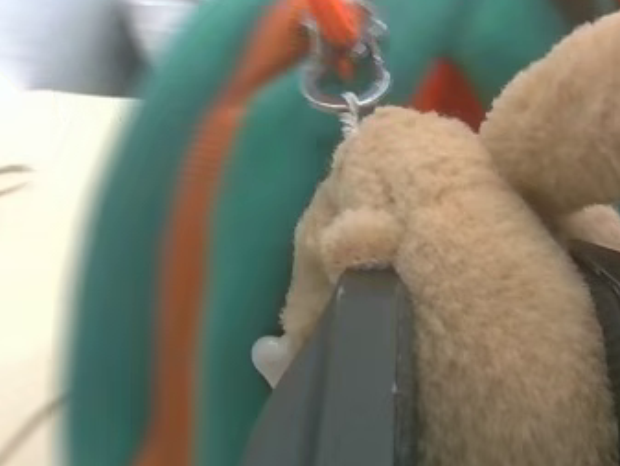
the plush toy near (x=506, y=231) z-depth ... 3.2 inches
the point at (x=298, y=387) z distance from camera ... 2.7 inches
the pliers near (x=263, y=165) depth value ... not in this picture
